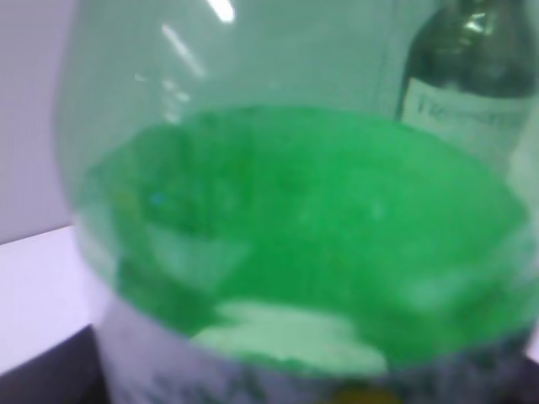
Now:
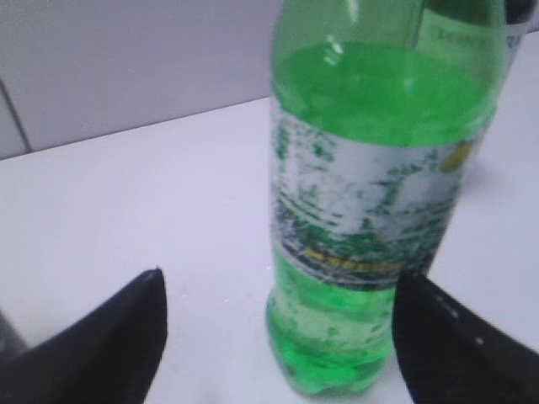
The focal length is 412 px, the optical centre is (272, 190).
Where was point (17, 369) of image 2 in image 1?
on the gripper
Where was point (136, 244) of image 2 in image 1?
out of view
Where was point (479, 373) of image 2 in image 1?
on the gripper
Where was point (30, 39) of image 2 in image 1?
out of view
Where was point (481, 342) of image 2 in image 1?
on the gripper
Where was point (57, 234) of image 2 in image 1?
out of view
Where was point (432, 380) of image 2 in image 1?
on the gripper
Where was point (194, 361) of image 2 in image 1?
out of view
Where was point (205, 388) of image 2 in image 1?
out of view
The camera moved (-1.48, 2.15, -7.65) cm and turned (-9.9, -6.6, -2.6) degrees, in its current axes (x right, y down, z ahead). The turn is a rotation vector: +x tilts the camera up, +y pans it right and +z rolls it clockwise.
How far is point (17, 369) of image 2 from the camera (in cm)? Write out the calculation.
Match in image 1: it moves with the camera, so can't triangulate
Depth by eye ≈ 7.0 cm
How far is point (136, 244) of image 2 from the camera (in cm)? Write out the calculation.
Match in image 1: out of view, so can't triangulate
Depth by eye ≈ 23.4 cm
